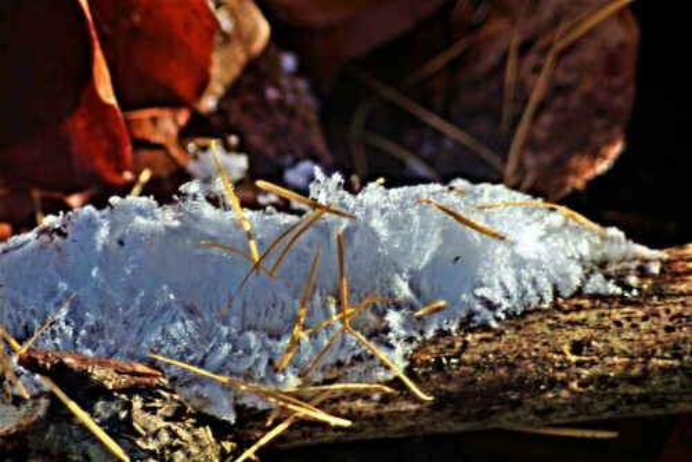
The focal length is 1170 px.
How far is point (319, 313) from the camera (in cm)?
14.3
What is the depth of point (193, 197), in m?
0.15
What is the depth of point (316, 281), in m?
0.14
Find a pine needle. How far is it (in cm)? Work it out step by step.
Pixel: (260, 393)
Endpoints: (150, 353), (350, 423)
Size in pixels = √((350 − 150)² + (423 − 353)²) = 212 px
Real size ≈ 2.6 cm
Distance from the camera = focal length × real size ÷ size in pixels = 1170 × 2.6 ÷ 212 = 14.3 cm
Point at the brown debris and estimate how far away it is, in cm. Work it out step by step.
Pixel: (92, 370)
Endpoints: (18, 360), (165, 381)
Size in pixels = √((165 − 18)² + (381 − 360)²) = 148 px
Real size ≈ 1.7 cm
Distance from the camera = focal length × real size ÷ size in pixels = 1170 × 1.7 ÷ 148 = 13.4 cm
